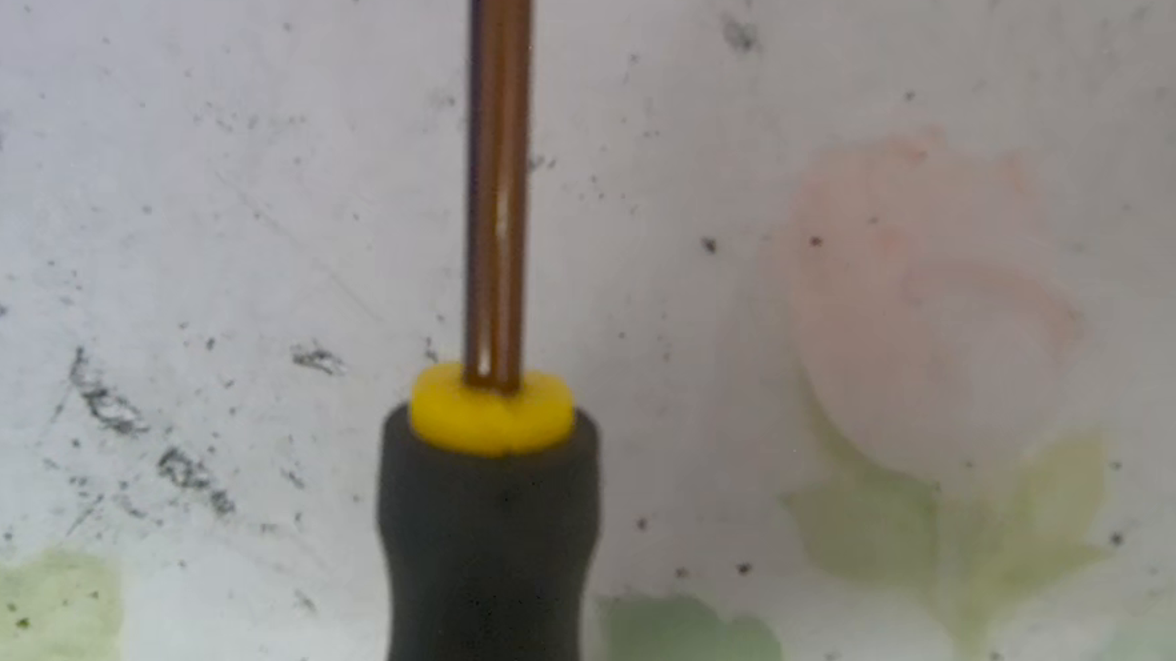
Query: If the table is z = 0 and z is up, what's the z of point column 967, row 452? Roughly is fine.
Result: 0cm
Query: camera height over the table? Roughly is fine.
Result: 12cm
